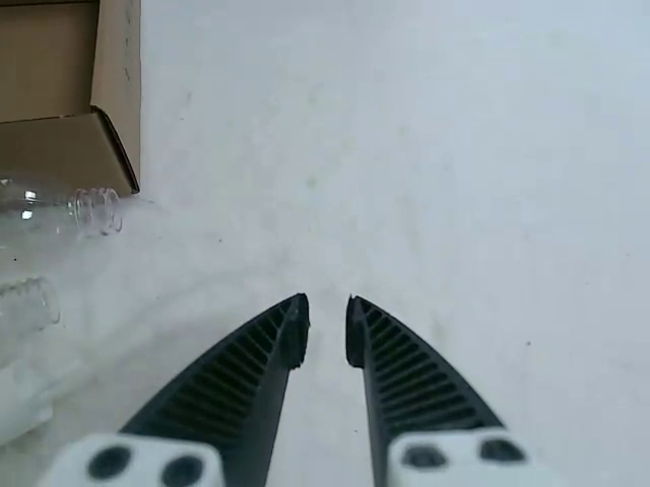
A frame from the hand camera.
**Question:** How much distance separates the camera from the spot at (559,257)?
**Answer:** 28.0 cm

**Question:** Using depth, how far is the spot at (350,46) from the spot at (559,257)?
**Answer:** 20.7 cm

**Question:** Work out how far the spot at (631,100) is from the camera's viewpoint.
**Answer:** 36.9 cm

**Question:** Find the real distance, not the image one, between the spot at (348,66) and the spot at (572,74).
**Answer:** 18.7 cm

